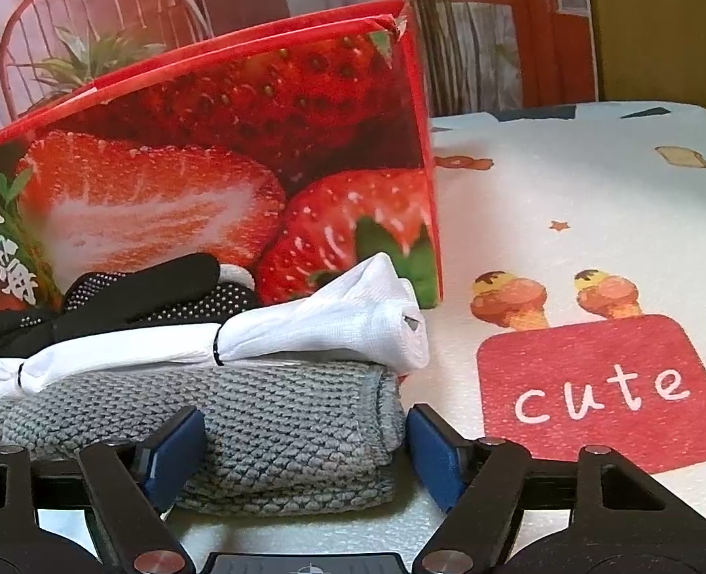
Tell me how far it is between the black dotted glove near <145, 299> and the red strawberry-printed box near <210, 175>. Report lengths in centimeters. Don't use digits. Answer: Seven centimetres
Tell me how far it is between the spot at <58, 186> and the spot at <86, 296>. Report lengths in centimeters. Don't use digits. Answer: Six centimetres
Tell me how far it is between the spot at <281, 321> and the spot at <272, 468>. Report lengths in centimeters. Don't use digits. Answer: Five centimetres
Tell me how far it is between the spot at <178, 8> and the spot at <512, 338>. Report lengths in centimeters. Don't use digits. Answer: Sixty-three centimetres
Is the spot at <689, 286> or is the spot at <178, 8> the farther one from the camera? Answer: The spot at <178, 8>
What's the camera's distance to the red strawberry-printed box near <210, 175> in centimeters? Don't use digits. Answer: Twenty centimetres
Compared with the spot at <281, 321>, is the black dotted glove near <145, 299> closer to the camera? Answer yes or no. Answer: No
